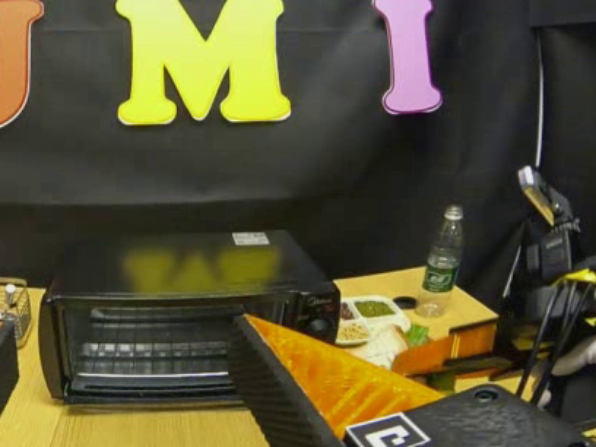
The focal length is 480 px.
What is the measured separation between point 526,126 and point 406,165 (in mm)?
323

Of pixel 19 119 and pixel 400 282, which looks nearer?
pixel 19 119

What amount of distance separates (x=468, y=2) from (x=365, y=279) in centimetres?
70.7

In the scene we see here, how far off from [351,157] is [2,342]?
829 millimetres

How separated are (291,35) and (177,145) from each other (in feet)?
1.056

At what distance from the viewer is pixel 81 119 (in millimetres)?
719

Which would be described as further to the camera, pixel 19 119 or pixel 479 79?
pixel 479 79

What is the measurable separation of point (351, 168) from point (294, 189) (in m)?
0.124

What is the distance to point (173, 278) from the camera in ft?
1.613

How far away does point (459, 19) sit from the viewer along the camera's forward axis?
3.017ft

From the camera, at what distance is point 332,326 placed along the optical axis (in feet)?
1.633

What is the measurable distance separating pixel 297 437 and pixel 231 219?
77.0 centimetres

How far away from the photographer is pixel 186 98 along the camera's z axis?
77.8 centimetres

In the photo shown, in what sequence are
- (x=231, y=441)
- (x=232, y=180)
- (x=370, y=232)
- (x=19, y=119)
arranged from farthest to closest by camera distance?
(x=370, y=232)
(x=232, y=180)
(x=19, y=119)
(x=231, y=441)

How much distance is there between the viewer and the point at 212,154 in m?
0.817

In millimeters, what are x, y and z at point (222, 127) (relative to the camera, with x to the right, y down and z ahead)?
(-133, -194, 812)

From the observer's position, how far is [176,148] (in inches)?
31.17

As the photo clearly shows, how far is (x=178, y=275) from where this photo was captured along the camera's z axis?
49.7 cm

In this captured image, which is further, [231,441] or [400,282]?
[400,282]

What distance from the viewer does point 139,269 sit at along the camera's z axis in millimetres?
504

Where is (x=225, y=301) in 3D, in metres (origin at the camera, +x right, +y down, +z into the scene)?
(-0.068, 0.089, 0.461)

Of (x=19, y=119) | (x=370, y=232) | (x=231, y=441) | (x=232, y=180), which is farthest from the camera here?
(x=370, y=232)

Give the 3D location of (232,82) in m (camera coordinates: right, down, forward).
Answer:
(-0.111, -0.287, 0.800)
